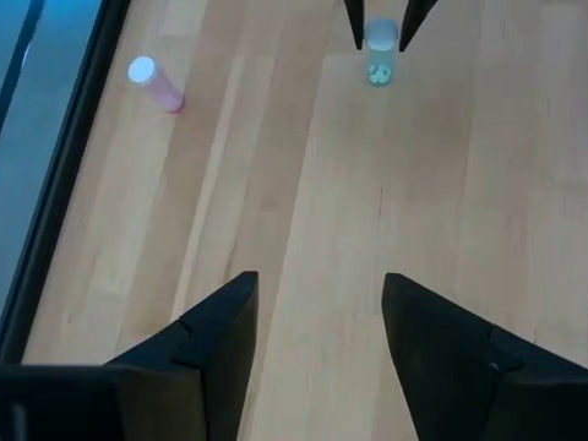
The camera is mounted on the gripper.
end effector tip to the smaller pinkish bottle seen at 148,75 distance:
31.7 cm
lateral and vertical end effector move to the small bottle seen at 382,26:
Right 6.5 cm, up 9.6 cm
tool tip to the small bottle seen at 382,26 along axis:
24.9 cm
